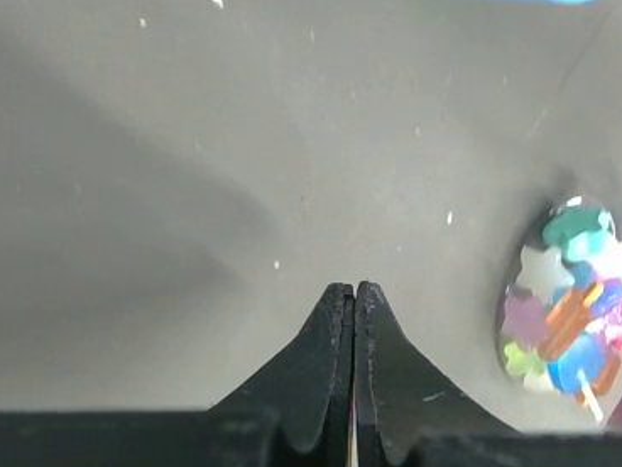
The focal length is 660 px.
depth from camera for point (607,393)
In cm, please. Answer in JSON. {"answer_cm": 24.6}
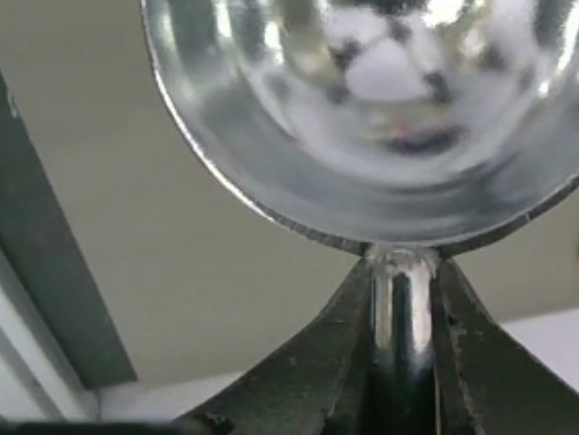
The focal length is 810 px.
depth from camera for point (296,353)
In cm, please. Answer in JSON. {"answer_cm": 9.6}
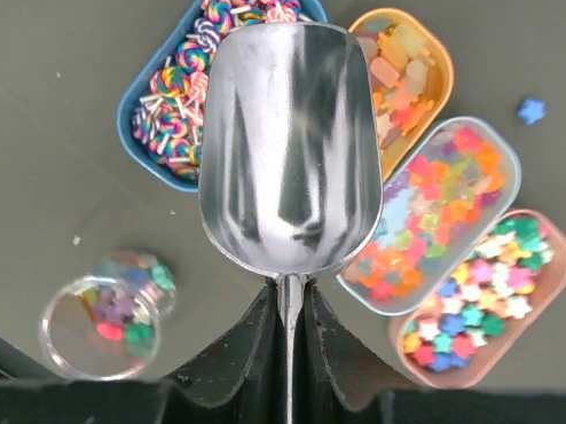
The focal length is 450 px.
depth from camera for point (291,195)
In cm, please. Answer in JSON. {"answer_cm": 10.3}
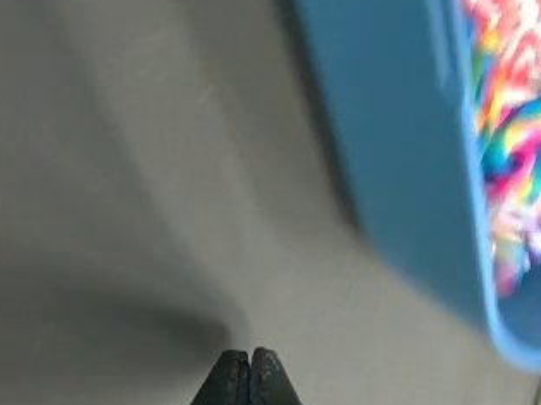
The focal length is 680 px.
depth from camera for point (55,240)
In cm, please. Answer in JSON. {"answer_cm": 11.6}
